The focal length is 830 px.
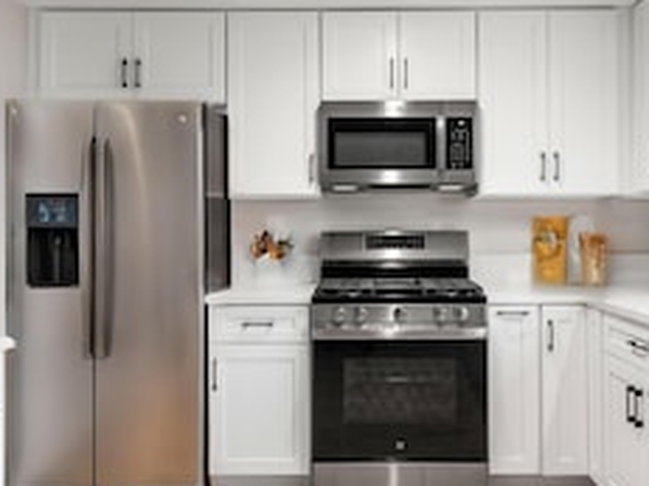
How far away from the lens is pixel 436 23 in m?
4.02

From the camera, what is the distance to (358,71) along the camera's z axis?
4034 millimetres

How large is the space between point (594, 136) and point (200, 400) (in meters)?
2.27

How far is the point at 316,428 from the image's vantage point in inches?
146

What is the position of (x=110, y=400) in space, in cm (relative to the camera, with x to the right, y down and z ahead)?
(-95, 71, 380)

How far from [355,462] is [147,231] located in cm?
139

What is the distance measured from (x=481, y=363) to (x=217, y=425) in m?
1.23

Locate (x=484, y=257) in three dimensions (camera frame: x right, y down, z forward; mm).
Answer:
(850, 73, 4344)

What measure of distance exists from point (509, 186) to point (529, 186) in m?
0.10

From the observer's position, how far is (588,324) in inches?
147

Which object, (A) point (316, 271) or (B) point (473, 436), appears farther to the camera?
(A) point (316, 271)

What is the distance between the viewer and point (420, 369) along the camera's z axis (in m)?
3.70

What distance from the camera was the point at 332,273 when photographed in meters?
4.27

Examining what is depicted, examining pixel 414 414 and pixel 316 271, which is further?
pixel 316 271

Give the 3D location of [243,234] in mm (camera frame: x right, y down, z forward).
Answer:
(-419, -46, 4400)

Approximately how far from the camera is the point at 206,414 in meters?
3.83

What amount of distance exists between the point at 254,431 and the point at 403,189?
135 cm

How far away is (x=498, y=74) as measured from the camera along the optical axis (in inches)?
158

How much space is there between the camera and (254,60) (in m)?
4.05

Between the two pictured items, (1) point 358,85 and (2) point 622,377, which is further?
(1) point 358,85

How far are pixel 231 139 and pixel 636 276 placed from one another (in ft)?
7.25
